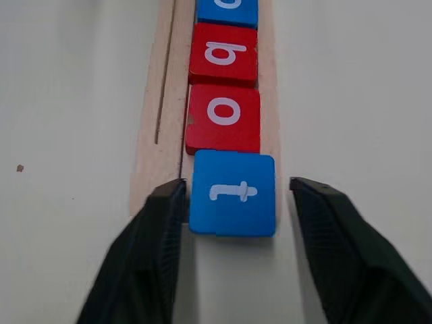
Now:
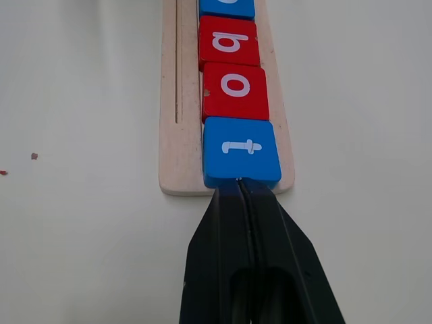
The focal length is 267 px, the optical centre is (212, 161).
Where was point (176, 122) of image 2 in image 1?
moved
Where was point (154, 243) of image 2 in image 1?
hidden
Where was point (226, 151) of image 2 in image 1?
moved
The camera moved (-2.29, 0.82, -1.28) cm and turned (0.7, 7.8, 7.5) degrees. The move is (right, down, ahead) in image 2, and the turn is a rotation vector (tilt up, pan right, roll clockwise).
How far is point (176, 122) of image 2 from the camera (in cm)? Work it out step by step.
In image 1: it moved, so can't triangulate
Depth ~ 13.2 cm
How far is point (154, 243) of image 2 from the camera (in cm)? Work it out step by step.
In image 1: hidden, so can't triangulate
Depth ~ 12.1 cm
